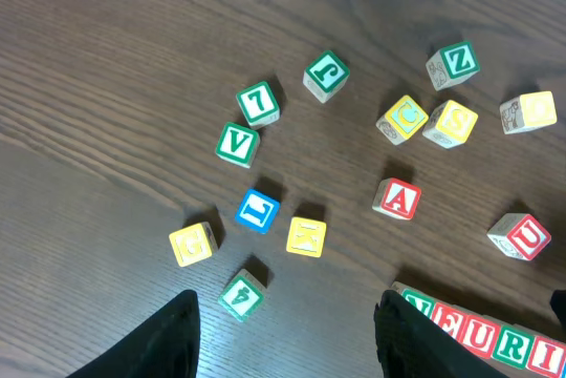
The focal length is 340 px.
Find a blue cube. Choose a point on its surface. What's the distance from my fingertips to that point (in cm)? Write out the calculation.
Where the fingertips would meet: at (281, 310), depth ≈ 9.5 cm
Blue cube: at (258, 210), depth ≈ 29.3 cm
Forward = object depth − fingertip depth = 29.3 − 9.5 = 19.8 cm
Right of the fingertips ≈ -2.2 cm
Down from the fingertips ≈ -1.6 cm
Distance = √(forward² + right² + down²) = √(19.8² + (-2.2)² + (-1.6)²) = 20.0 cm
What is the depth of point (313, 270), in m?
0.32
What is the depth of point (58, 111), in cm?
32.8
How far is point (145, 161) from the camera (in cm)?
32.6
